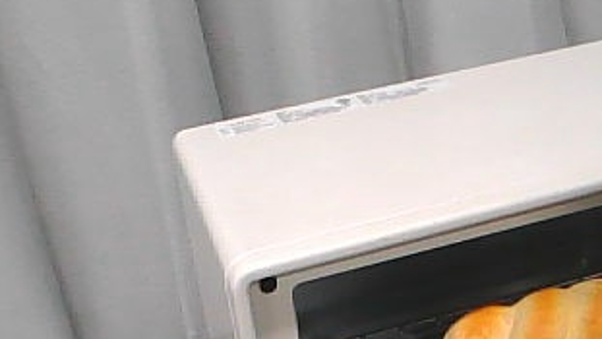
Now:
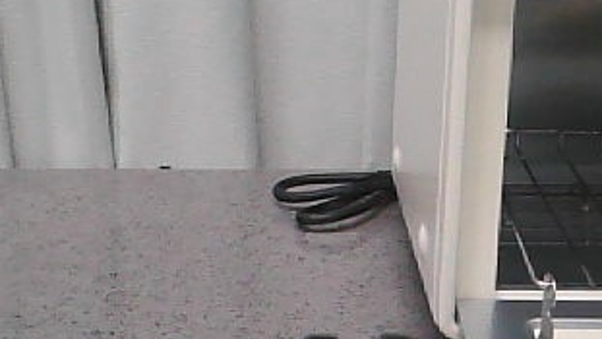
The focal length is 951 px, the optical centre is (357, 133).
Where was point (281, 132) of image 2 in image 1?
[100, 325]
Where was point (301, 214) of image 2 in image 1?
out of view
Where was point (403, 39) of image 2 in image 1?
[198, 266]
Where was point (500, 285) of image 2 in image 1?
out of view
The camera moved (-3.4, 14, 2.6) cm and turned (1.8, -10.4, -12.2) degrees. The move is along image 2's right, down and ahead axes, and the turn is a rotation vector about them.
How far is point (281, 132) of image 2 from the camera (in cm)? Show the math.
Match in image 1: (100, 325)
Lens distortion: small
Corrected for the turn = (100, 325) rotated by (-1.8, 10.4, 12.2) degrees = (240, 310)
Shift in y = 310 - 132 = 178 px
Pixels from centre = 310 - 133 = 177 px
Depth = (focal length · move down - pixels from centre · move ahead) / shift = (951 · 14 - 177 · 2.6) / 178 = (13314 - 460.2) / 178 = 12853.8 / 178 = 72.2 cm
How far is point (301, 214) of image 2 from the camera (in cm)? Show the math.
Match in image 1: out of view, so can't triangulate
Depth ≈ 60.9 cm
